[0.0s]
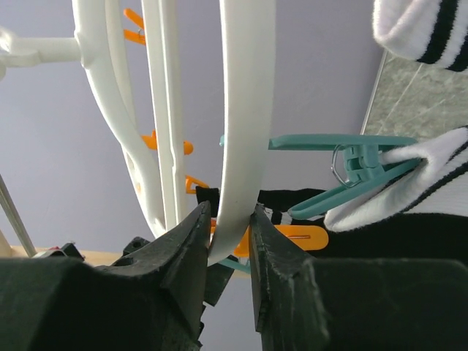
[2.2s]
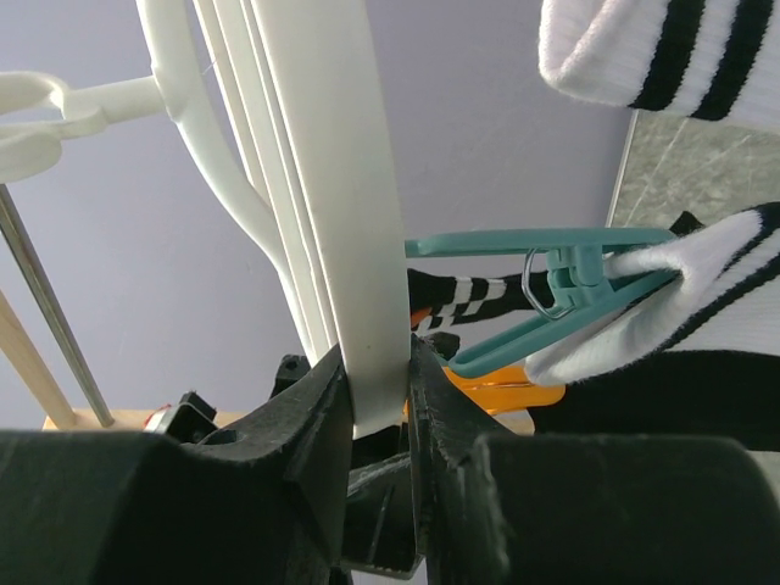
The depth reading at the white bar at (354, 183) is 9cm.
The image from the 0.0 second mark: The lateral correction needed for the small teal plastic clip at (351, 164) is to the right.
